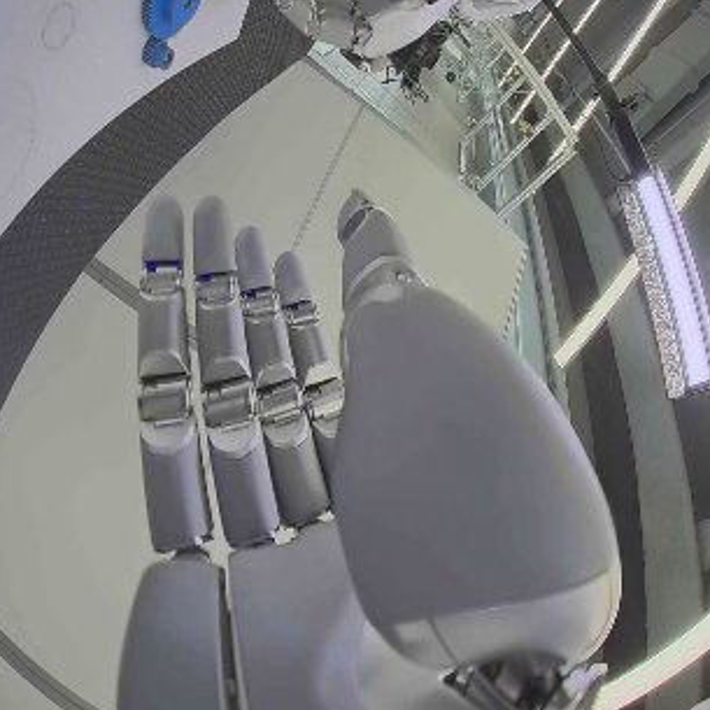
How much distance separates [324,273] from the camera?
3.677 feet

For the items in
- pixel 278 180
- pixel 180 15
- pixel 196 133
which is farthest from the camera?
pixel 278 180

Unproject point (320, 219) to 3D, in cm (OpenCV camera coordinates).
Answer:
(-13.5, -39.9, 111.1)

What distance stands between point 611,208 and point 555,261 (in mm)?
703

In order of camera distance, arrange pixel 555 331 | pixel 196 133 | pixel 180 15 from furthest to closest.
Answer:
1. pixel 555 331
2. pixel 196 133
3. pixel 180 15

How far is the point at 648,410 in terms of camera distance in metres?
1.58

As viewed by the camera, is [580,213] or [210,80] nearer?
[210,80]

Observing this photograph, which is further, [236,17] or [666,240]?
[666,240]

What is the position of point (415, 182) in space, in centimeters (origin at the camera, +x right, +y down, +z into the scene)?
(25.0, -58.7, 122.3)

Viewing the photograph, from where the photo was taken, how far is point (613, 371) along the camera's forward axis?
1.94m

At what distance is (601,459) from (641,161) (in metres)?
2.15

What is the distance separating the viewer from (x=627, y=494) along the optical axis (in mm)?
1618

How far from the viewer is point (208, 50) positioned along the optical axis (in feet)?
0.79

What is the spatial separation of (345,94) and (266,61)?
87.2cm

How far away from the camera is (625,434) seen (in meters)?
1.75

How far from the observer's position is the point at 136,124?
210 mm

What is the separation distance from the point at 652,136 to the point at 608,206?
0.84 metres

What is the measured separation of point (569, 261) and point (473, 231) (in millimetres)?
1898

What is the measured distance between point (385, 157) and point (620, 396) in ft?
7.37

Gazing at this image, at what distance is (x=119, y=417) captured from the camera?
32.47 inches

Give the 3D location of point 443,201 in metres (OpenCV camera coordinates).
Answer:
(0.386, -0.545, 1.269)

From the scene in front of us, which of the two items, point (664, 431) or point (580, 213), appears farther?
point (580, 213)

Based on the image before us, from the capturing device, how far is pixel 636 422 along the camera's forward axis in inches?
66.11
